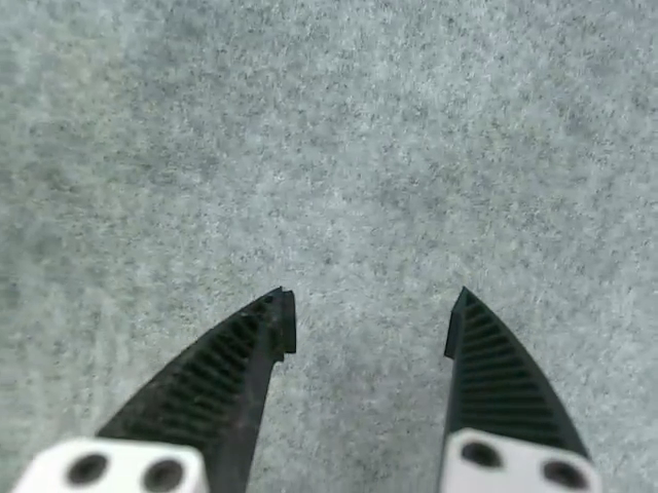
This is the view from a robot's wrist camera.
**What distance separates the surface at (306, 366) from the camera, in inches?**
Estimated at 7.8 in.

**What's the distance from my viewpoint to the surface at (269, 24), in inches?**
Around 6.8 in.

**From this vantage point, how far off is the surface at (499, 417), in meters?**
Its depth is about 0.085 m.

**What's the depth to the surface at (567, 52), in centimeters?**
It's about 19.1 cm away.

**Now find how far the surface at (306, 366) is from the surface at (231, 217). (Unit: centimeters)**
roughly 7.0 cm

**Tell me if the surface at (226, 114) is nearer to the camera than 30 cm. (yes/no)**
yes

